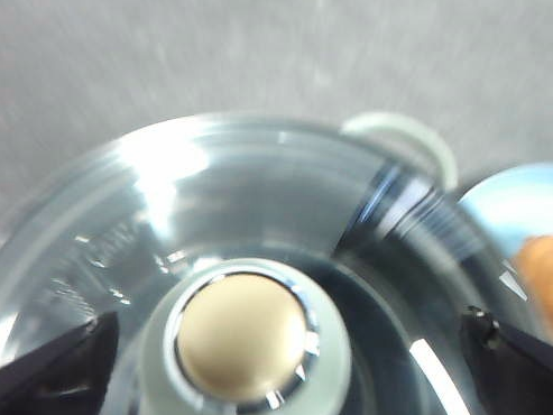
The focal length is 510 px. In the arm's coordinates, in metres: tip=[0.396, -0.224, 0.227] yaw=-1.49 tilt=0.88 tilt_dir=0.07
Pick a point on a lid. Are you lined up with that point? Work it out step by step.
Lid: at (287, 277)
Spot straight below the gripper: (291, 350)
Gap right in the picture ≈ -0.001 m
Gap up in the picture ≈ 0.024 m
Picture right, in the arm's axes = (cos(yaw), sin(yaw)) = (cos(-1.49), sin(-1.49)) = (0.081, -0.997)
Picture up, in the arm's axes = (-sin(yaw), cos(yaw)) = (0.997, 0.081)
Move = gap right × picture right + gap up × picture up = -0.001 × (0.081, -0.997) + 0.024 × (0.997, 0.081) = (0.024, 0.003) m
New position = tip + move = (0.396, -0.224) + (0.024, 0.003) = (0.420, -0.221) m
Length of the move = √(0.024² + 0.003²) = 0.024 m
Lined up (within 0.02 m)? 0.024 ≥ 0.02, so no
